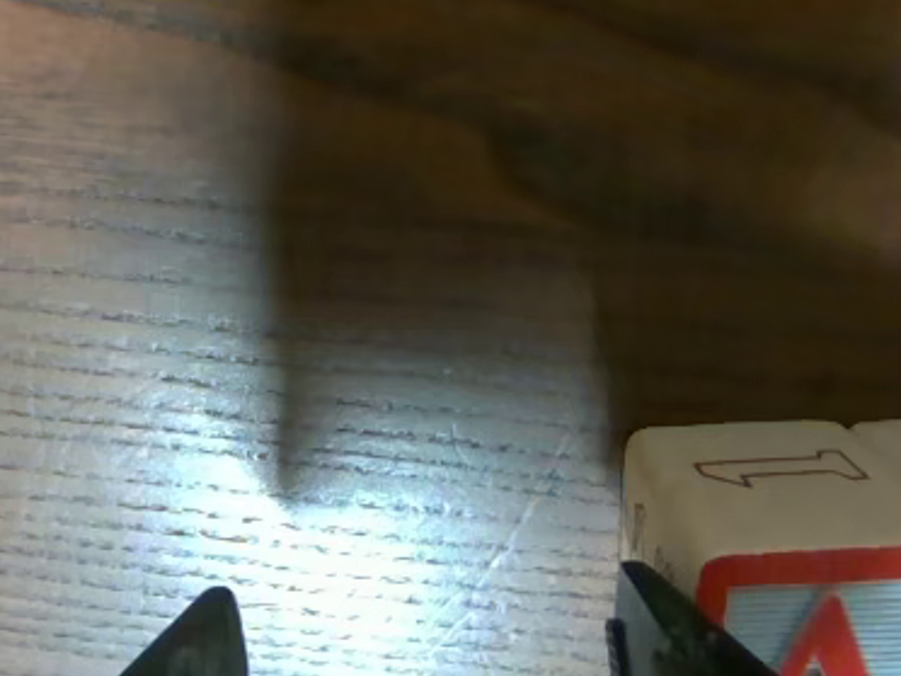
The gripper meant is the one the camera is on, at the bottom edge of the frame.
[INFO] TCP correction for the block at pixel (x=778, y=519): right: 0.041 meters and up: 0.019 meters
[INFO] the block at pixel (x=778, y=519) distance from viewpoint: 0.086 meters
